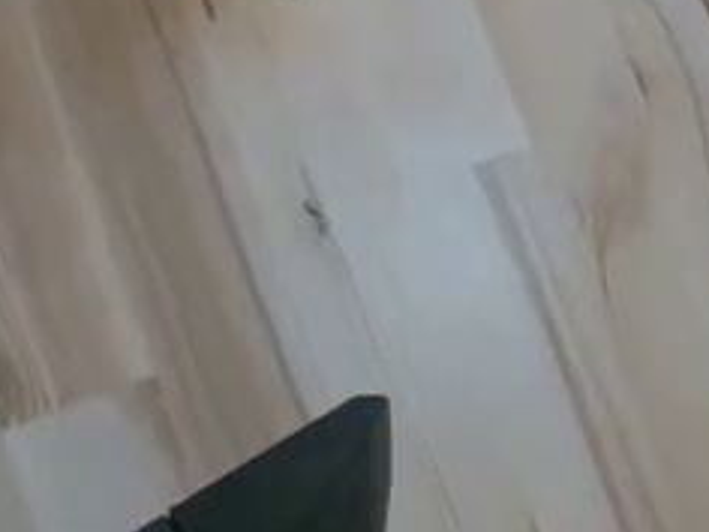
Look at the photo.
Input: Compute the depth of the spot at (1, 401) in camera coordinates. In centimeters, please. Format: JSON
Output: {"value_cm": 28.8}
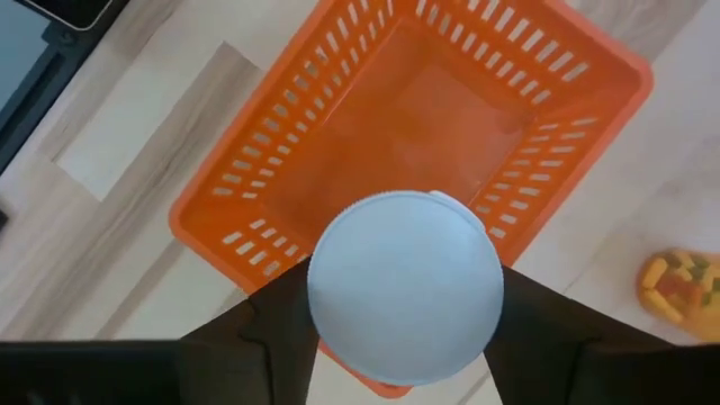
Input: Compute the depth of the spot at (394, 317) in camera coordinates. In centimeters, please. Format: JSON
Output: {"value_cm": 7.9}
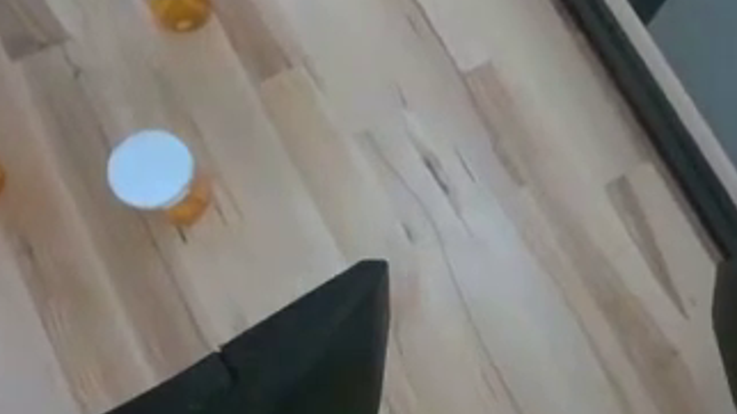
Input: Compute the depth of the spot at (145, 113) in camera coordinates. In centimeters, please. Format: JSON
Output: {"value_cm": 51.1}
